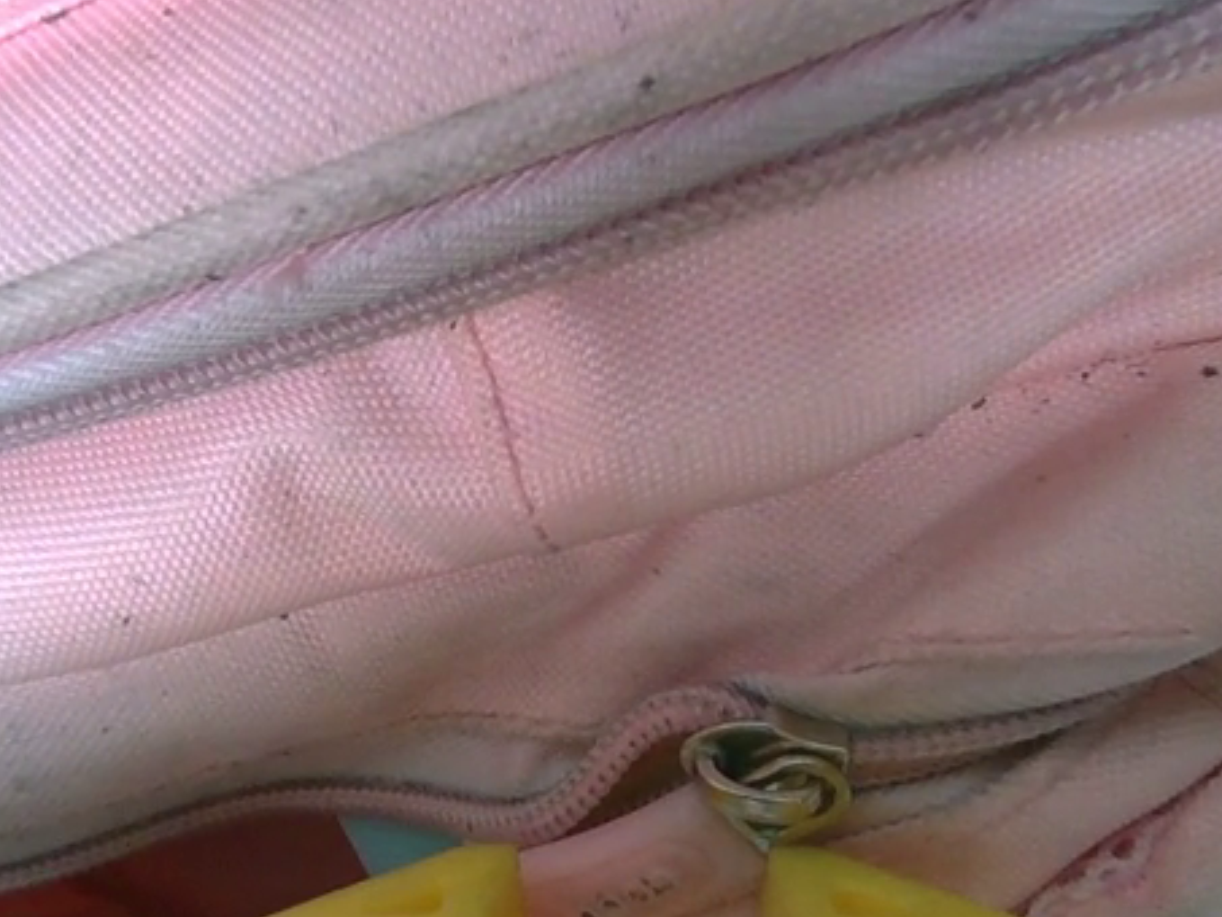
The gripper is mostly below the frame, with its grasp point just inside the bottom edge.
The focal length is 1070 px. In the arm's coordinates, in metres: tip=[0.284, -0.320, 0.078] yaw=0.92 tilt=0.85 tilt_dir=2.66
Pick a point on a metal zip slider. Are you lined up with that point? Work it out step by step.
Metal zip slider: at (764, 775)
Spot straight below the gripper: (636, 896)
Offset right in the image ≈ 0.012 m
Offset up in the image ≈ 0.009 m
Image right, in the arm's axes = (cos(yaw), sin(yaw)) = (cos(0.92), sin(0.92)) = (0.606, 0.796)
Image up, in the arm's axes = (-sin(yaw), cos(yaw)) = (-0.796, 0.606)
Move = offset right · image right + offset up · image up = 0.012 · (0.606, 0.796) + 0.009 · (-0.796, 0.606) = (0.000, 0.015) m
Target = tip + move = (0.284, -0.320) + (0.000, 0.015) = (0.284, -0.305) m
Length of the move = √(0.000² + 0.015²) = 0.015 m
Lined up (within 0.02 m)? 0.015 < 0.02, so yes
